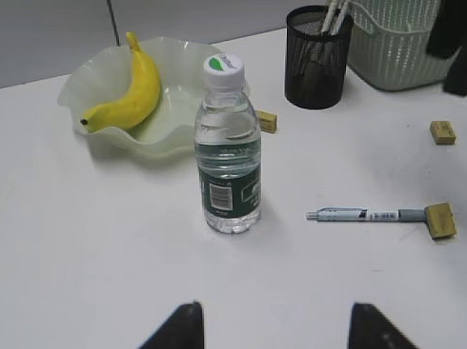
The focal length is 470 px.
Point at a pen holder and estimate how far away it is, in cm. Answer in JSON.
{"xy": [315, 59], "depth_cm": 56.6}
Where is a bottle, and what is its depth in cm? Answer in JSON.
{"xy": [227, 142], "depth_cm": 38.6}
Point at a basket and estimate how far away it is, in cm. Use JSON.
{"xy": [375, 52], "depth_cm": 60.4}
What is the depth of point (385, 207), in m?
0.490
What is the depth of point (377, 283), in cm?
42.4
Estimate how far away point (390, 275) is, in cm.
43.0
